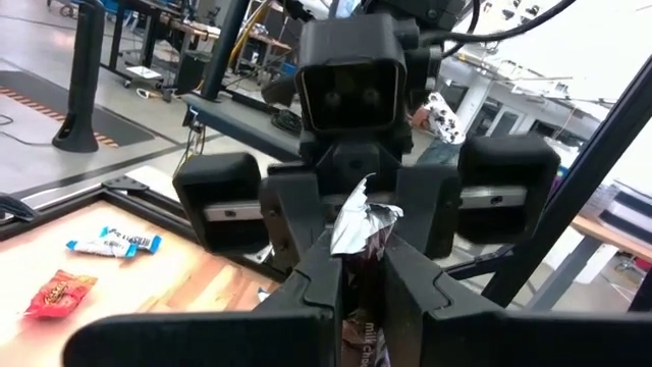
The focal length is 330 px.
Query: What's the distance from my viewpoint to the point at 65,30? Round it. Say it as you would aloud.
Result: Four hundred forty-seven centimetres.
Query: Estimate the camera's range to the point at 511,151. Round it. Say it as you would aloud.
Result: Fifteen centimetres.
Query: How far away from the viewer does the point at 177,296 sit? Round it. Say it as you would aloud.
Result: Forty-nine centimetres.
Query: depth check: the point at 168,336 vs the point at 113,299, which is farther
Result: The point at 113,299.
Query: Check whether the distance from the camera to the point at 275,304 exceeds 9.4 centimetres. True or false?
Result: False.
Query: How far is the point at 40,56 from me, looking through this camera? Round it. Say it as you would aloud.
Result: Three hundred thirty-five centimetres.
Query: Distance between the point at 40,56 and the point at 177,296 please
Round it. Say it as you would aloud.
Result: Four hundred twenty-three centimetres.
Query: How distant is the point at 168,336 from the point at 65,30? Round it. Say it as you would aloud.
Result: Six hundred ten centimetres.
